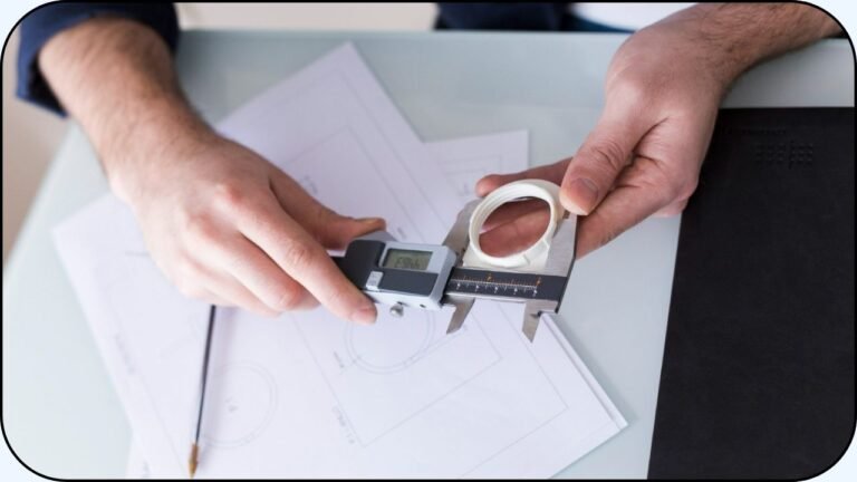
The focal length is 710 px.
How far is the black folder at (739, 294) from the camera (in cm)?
61.6
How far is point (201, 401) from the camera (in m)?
0.81
